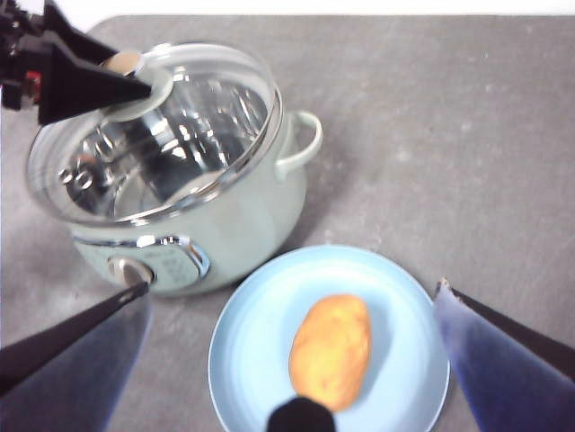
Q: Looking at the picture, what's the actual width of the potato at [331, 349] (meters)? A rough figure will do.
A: I'd say 0.06 m.
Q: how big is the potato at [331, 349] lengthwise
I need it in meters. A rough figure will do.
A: It's 0.08 m long.
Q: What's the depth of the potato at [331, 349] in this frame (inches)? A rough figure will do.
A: It's roughly 12 in from the lens.
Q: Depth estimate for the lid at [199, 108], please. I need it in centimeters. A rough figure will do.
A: About 47 cm from the camera.
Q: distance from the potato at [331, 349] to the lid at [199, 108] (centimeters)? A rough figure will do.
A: That's roughly 31 cm.
